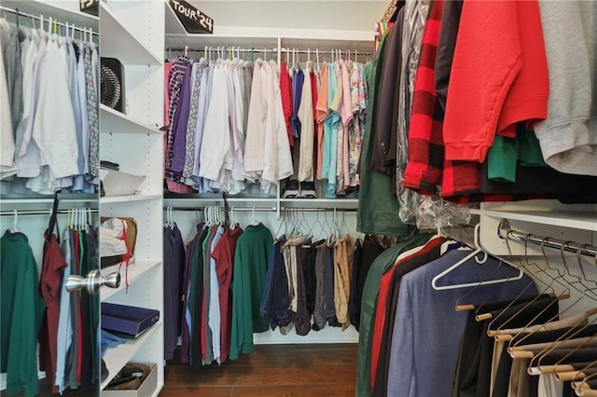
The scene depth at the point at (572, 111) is 0.92m.
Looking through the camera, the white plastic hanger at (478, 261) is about 1.50m away.
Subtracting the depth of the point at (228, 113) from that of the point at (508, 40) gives -1.50m.
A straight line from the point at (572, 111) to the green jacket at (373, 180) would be 0.94m long.
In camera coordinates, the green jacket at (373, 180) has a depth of 1.79m.
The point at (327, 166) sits 2.52m from the camera.
